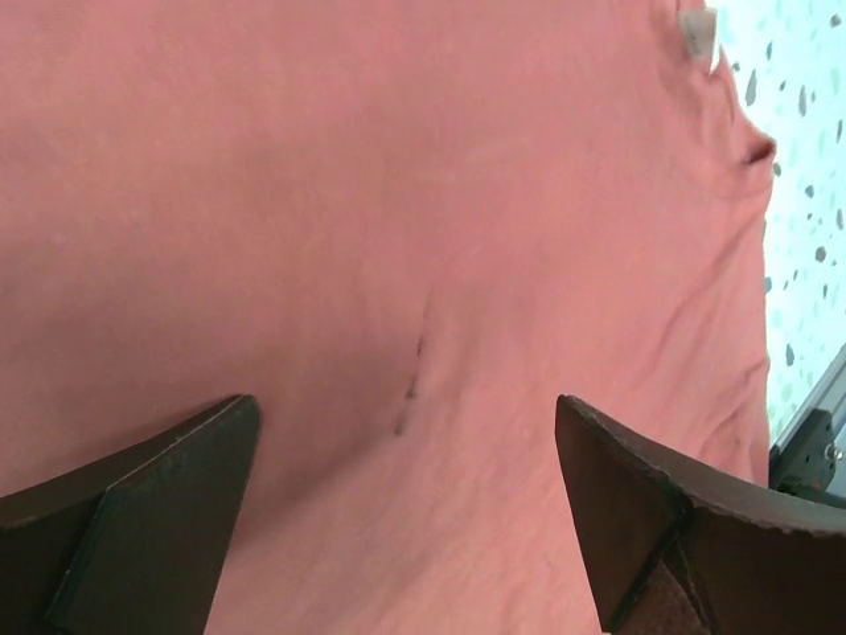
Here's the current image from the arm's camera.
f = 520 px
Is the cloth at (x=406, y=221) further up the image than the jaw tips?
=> Yes.
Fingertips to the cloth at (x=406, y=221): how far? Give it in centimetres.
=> It measures 6.4 centimetres.
